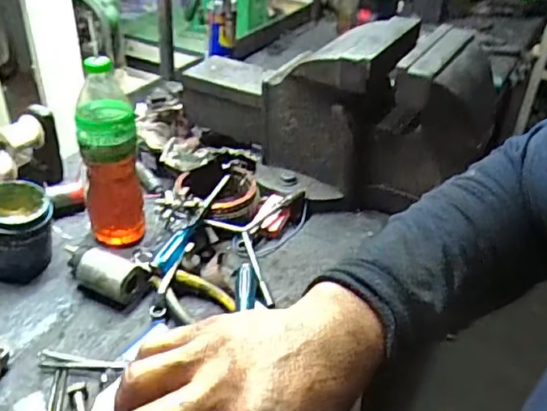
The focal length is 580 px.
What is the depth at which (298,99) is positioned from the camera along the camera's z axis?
0.917 m

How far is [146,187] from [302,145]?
0.261 meters

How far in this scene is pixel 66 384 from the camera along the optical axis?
0.641 meters

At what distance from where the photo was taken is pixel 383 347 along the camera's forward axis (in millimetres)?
335

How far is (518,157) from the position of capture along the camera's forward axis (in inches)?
16.94

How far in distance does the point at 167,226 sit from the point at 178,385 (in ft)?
1.714

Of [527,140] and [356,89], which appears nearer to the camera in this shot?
[527,140]

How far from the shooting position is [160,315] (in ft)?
2.398

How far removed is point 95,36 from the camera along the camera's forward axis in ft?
3.966

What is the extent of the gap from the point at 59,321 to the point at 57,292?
50 millimetres

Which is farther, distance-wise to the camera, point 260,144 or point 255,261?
point 260,144

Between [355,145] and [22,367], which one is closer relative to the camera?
[22,367]

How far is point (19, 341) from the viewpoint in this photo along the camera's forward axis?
687 mm

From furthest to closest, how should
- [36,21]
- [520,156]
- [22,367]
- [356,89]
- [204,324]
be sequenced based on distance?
[36,21] > [356,89] > [22,367] > [520,156] > [204,324]

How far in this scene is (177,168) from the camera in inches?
37.13

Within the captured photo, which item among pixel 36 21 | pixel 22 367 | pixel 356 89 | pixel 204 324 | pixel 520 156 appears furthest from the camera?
pixel 36 21

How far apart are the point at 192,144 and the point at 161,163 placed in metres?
0.150

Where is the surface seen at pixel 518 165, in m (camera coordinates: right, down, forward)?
(0.179, -0.029, 0.425)

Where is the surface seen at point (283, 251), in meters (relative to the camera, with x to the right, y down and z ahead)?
(0.015, 0.069, 0.873)

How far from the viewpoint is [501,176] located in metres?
0.427

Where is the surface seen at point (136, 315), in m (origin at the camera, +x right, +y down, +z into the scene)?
(-0.173, 0.140, 0.728)

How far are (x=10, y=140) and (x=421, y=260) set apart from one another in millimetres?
684

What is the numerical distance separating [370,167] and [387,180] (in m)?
0.036
